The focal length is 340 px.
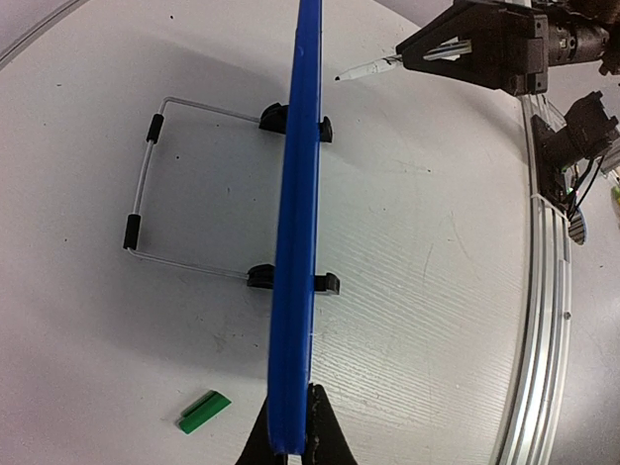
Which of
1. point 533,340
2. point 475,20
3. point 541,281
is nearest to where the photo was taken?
point 475,20

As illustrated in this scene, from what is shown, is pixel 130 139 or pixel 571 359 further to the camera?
pixel 571 359

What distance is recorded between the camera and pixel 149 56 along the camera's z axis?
31.2 centimetres

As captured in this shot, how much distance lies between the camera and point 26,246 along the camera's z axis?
210mm

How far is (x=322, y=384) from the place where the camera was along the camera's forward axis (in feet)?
0.834

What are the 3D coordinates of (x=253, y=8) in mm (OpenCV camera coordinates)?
(-78, -313, 395)

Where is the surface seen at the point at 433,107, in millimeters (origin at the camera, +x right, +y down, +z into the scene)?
(174, -174, 430)

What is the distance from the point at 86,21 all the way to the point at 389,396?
0.546 meters

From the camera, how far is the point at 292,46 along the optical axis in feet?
1.264

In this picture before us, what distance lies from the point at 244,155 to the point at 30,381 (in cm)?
27.2

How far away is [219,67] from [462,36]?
0.255 meters

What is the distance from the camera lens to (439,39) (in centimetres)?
20.4

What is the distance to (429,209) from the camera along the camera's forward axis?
35.6 cm

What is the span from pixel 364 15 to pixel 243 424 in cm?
58.1

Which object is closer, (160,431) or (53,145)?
(160,431)

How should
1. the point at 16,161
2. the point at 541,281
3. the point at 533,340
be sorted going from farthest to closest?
the point at 541,281 > the point at 533,340 > the point at 16,161

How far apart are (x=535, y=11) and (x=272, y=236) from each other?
0.909ft

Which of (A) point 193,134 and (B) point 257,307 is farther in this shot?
(A) point 193,134

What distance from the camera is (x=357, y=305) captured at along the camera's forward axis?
0.946 ft

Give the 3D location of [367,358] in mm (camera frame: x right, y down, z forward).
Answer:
(50, 108, 274)

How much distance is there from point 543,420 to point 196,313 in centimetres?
40.8

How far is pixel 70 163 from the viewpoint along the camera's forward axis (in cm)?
24.6

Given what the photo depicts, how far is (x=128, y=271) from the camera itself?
235 millimetres
